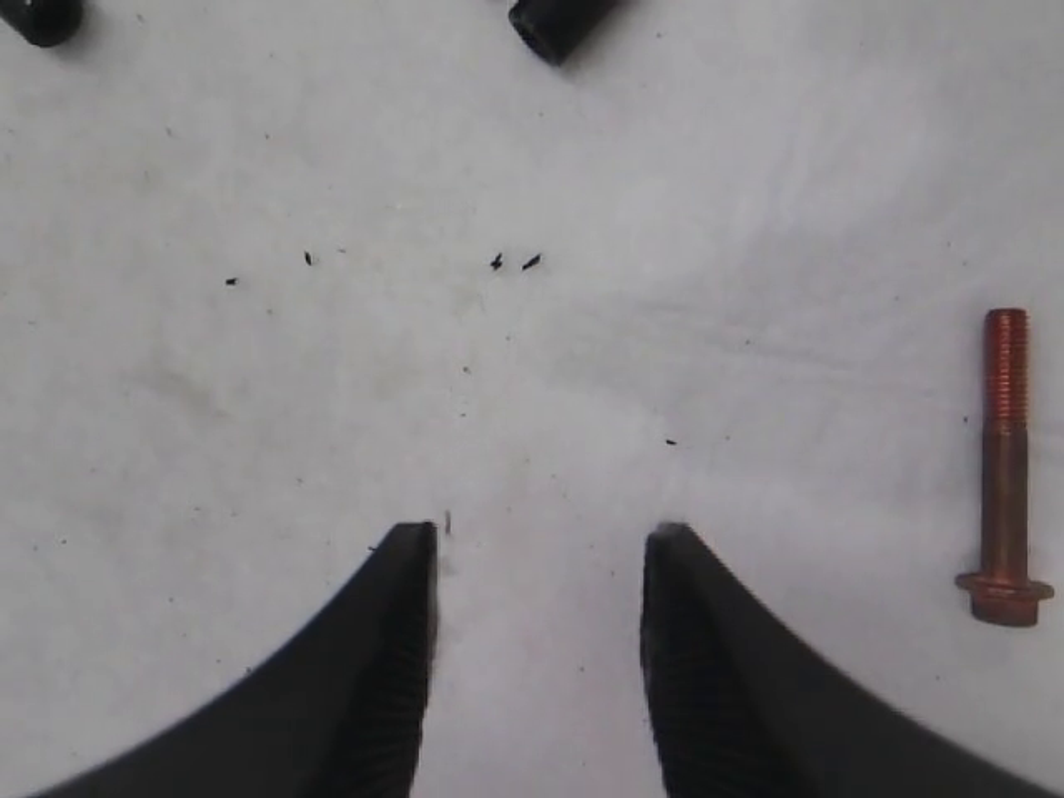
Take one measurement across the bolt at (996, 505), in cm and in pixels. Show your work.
Physical size ≈ 6.8 cm
Edge pixels: (982, 345), (1008, 626)
Size in the image = √((1008 - 982)² + (626 - 345)²) = 282 px
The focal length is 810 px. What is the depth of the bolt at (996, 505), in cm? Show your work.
Depth = focal length × physical size / size in the image = 810 × 6.8 / 282 = 19.5 cm
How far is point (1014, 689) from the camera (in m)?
0.20
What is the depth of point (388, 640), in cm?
8.6
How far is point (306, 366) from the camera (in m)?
0.21
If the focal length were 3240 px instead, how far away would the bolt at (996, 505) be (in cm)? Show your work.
Depth = focal length × physical size / size in the image = 3240 × 6.8 / 282 = 78.1 cm
